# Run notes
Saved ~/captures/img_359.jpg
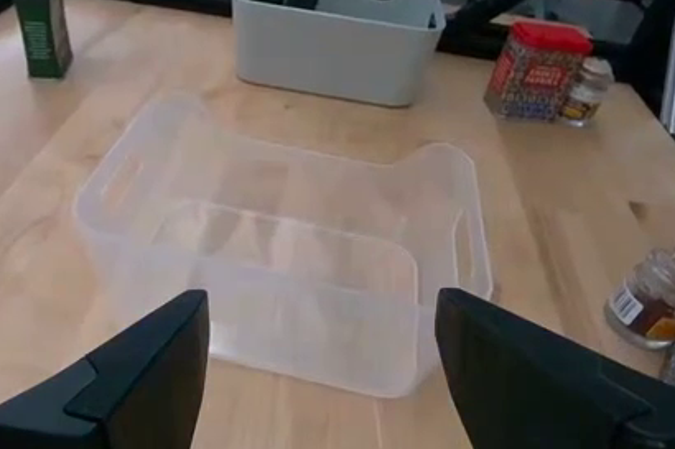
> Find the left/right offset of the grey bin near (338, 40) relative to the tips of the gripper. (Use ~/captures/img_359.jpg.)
5.1 cm right
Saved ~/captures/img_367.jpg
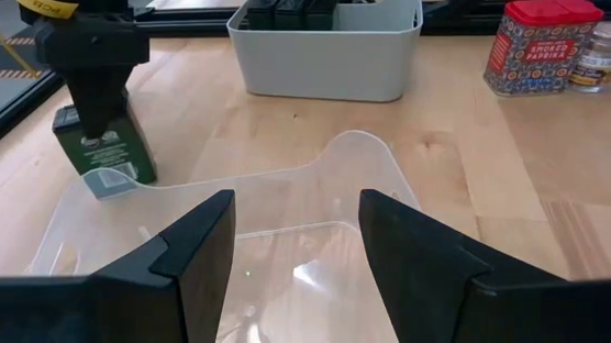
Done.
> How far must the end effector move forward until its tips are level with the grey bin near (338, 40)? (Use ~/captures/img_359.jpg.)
approximately 40.4 cm
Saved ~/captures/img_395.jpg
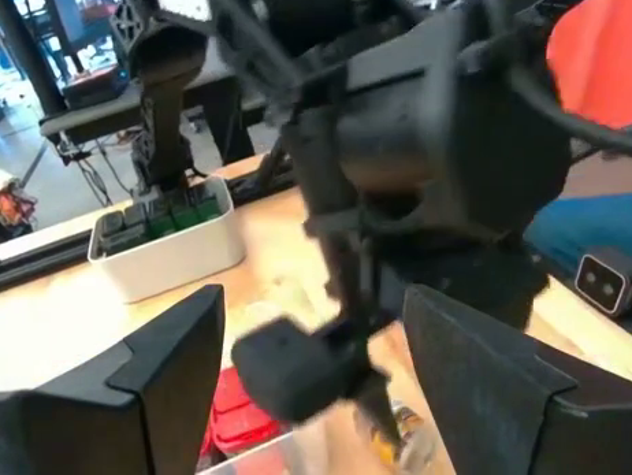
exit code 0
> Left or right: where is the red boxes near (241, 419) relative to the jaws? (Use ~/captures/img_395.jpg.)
left
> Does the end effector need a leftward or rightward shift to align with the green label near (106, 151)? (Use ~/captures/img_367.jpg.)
left
